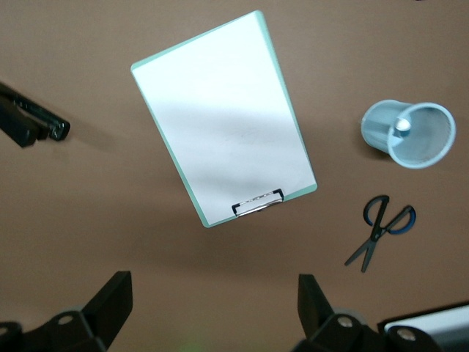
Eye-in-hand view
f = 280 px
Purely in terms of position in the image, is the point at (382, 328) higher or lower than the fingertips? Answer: lower
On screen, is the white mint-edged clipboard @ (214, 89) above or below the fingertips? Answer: above
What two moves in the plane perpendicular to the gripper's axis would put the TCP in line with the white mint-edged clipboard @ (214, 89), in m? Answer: 0.022 metres left, 0.166 metres up
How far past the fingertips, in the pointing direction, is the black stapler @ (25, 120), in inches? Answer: 10.3 inches
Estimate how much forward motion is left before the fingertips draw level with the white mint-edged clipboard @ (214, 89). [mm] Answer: 317 millimetres
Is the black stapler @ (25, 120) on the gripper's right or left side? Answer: left
